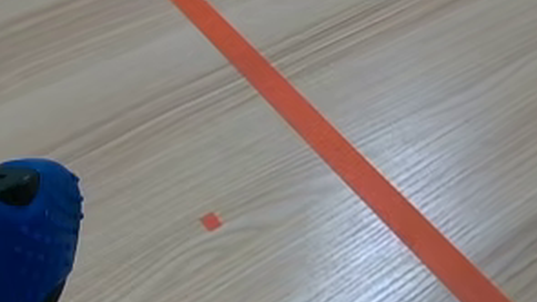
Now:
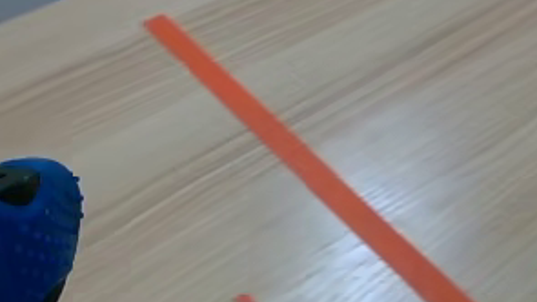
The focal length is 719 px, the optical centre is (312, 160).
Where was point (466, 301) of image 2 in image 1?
[431, 228]
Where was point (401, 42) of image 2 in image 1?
out of view
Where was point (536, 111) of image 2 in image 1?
[519, 55]
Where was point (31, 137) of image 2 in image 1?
[20, 64]
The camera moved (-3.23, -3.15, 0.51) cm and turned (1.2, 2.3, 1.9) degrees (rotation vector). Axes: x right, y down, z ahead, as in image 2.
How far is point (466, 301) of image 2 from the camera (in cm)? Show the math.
Match in image 1: (431, 228)
Lens distortion: small
Corrected for the turn = (431, 228) rotated by (-1.2, -2.3, -1.9) degrees = (404, 239)
Disparity in x = 404 − 466 = -62 px
Pixels from centre = 404 − 312 = 92 px
Depth = (focal length × move right − pixels from centre × move ahead) ÷ disparity = (719 × (-3.23) − 92 × 0.51) ÷ (-62) = (-2322.37 − 46.92) ÷ (-62) = -2369.29 ÷ (-62) = 38.2 cm
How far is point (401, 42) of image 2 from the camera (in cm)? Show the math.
Match in image 1: out of view, so can't triangulate
Depth ≈ 51.8 cm
